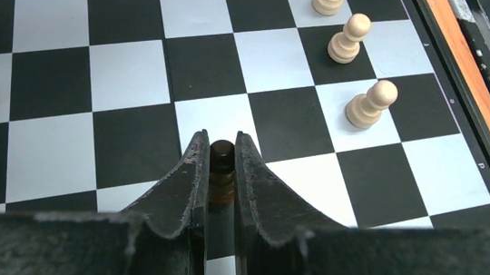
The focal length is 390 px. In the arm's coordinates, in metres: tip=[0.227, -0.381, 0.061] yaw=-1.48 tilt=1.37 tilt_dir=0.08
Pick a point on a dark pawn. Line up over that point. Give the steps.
Dark pawn: at (221, 166)
Spot straight below the gripper: (220, 164)
Gap right in the image ≈ -0.001 m
Gap up in the image ≈ -0.011 m
Image right, in the arm's axes = (cos(yaw), sin(yaw)) = (cos(-1.48), sin(-1.48)) = (0.091, -0.996)
Image up, in the arm's axes = (-sin(yaw), cos(yaw)) = (0.996, 0.091)
Move = gap right × image right + gap up × image up = -0.001 × (0.091, -0.996) + (-0.011) × (0.996, 0.091) = (-0.011, 0.000) m
New position = tip + move = (0.227, -0.381) + (-0.011, 0.000) = (0.216, -0.381) m
Length of the move = √((-0.011)² + 0.000²) = 0.011 m
Lined up before the move (within 0.02 m)? 0.011 < 0.02, so yes
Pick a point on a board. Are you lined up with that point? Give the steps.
Board: at (127, 64)
Spot straight below the gripper: (220, 164)
Gap right in the image ≈ -0.046 m
Gap up in the image ≈ 0.047 m
Image right, in the arm's axes = (cos(yaw), sin(yaw)) = (cos(-1.48), sin(-1.48)) = (0.091, -0.996)
Image up, in the arm's axes = (-sin(yaw), cos(yaw)) = (0.996, 0.091)
Move = gap right × image right + gap up × image up = -0.046 × (0.091, -0.996) + 0.047 × (0.996, 0.091) = (0.043, 0.050) m
New position = tip + move = (0.227, -0.381) + (0.043, 0.050) = (0.270, -0.331) m
Length of the move = √(0.043² + 0.050²) = 0.066 m
Lined up (within 0.02 m)? 0.066 ≥ 0.02, so no
